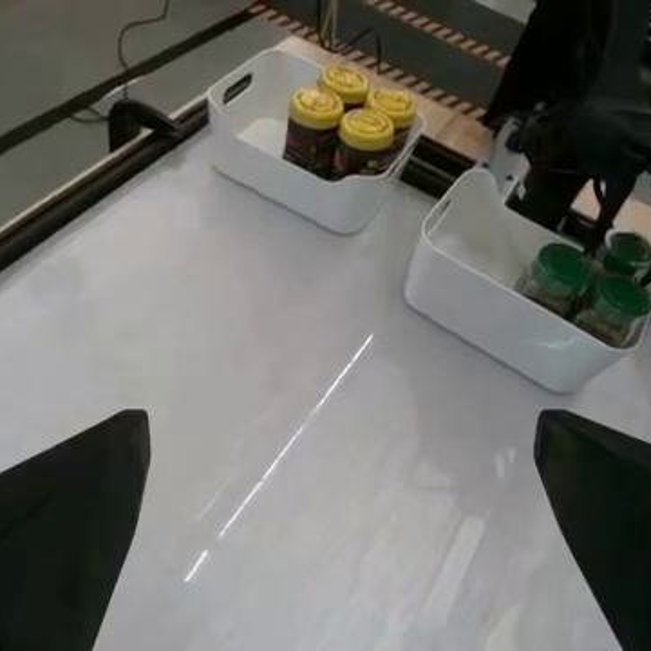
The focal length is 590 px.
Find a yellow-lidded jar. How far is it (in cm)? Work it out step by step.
Position in the image: (342, 80)
Edge pixels: (326, 67), (365, 102)
Span in the image = √((365 − 326)² + (102 − 67)²) = 52 px
Real span ≈ 5.2 cm
Distance = focal length × real span ÷ span in the image = 590 × 5.2 ÷ 52 = 59.0 cm
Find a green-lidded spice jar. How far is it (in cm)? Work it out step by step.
Position in the image: (559, 273)
Edge pixels: (539, 303), (576, 247)
Span in the image = √((576 − 539)² + (303 − 247)²) = 67 px
Real span ≈ 5.2 cm
Distance = focal length × real span ÷ span in the image = 590 × 5.2 ÷ 67 = 45.8 cm
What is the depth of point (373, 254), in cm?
58.5
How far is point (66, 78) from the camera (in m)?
2.106
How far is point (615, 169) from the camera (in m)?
0.433
